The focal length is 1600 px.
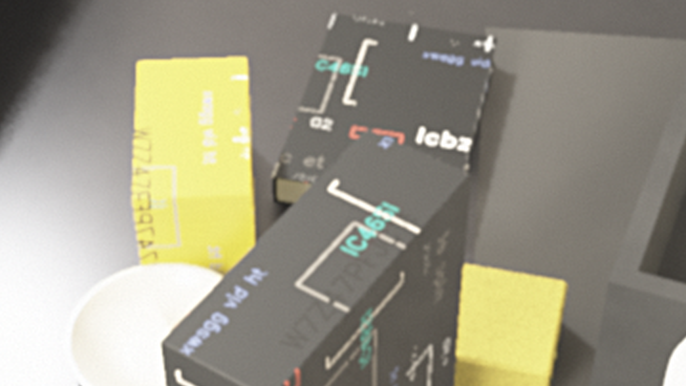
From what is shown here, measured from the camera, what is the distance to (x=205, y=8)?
1.188m

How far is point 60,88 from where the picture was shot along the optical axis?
1123mm

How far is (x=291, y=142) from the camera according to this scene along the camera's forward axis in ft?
3.439

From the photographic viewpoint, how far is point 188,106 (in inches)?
39.17

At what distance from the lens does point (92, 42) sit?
115.9 centimetres

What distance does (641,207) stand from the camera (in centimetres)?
86.9
